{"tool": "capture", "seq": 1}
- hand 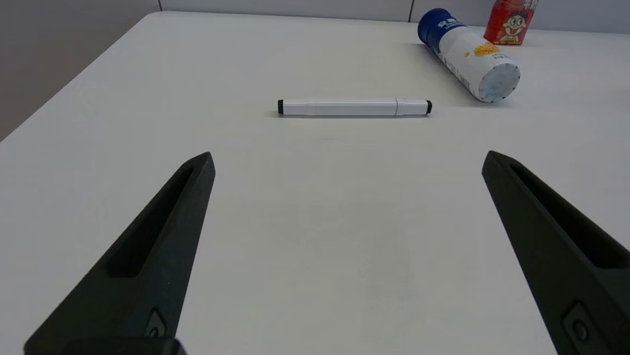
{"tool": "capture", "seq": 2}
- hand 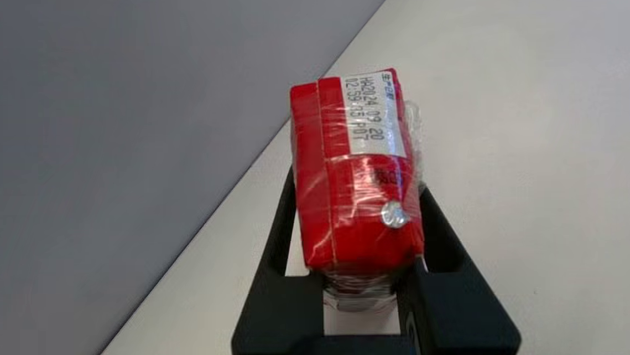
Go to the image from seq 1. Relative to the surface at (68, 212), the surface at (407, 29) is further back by 31 cm.
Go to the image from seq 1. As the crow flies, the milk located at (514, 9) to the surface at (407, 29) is 15 cm.
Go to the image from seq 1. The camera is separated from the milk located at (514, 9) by 48 cm.
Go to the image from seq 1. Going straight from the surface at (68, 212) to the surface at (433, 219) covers 25 cm.
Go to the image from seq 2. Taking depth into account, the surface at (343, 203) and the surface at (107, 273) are 13 cm apart.
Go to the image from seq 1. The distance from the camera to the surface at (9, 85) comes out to 65 cm.
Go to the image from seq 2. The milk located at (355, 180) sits 8 cm from the camera.
